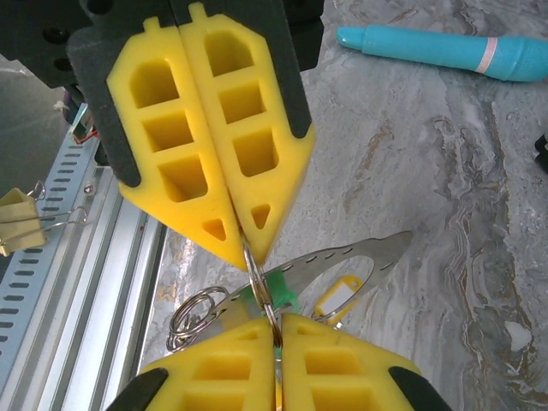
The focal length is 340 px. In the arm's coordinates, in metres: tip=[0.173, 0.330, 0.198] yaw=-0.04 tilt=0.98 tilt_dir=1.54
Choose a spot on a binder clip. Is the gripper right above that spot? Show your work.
Binder clip: at (21, 221)
Where the gripper would land: (280, 376)
Gap right in the picture ≈ -0.215 m
Gap up in the picture ≈ 0.116 m
Picture right, in the arm's axes = (cos(yaw), sin(yaw)) = (cos(-0.04), sin(-0.04)) = (0.999, -0.040)
Picture up, in the arm's axes = (-sin(yaw), cos(yaw)) = (0.040, 0.999)
Move = gap right · picture right + gap up · picture up = -0.215 · (0.999, -0.040) + 0.116 · (0.040, 0.999) = (-0.210, 0.124) m
Target = tip + move = (0.173, 0.330) + (-0.210, 0.124) = (-0.037, 0.454) m
Length of the move = √((-0.210)² + 0.124²) = 0.244 m
Lined up (within 0.02 m)? 0.244 ≥ 0.02, so no
